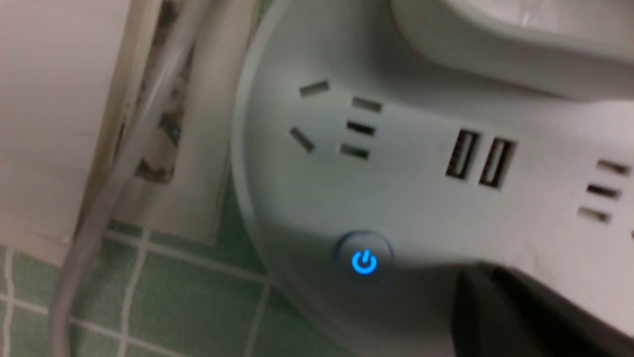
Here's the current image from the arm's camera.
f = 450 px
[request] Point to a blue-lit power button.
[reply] 364,261
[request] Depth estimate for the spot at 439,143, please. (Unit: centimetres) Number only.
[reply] 13.5
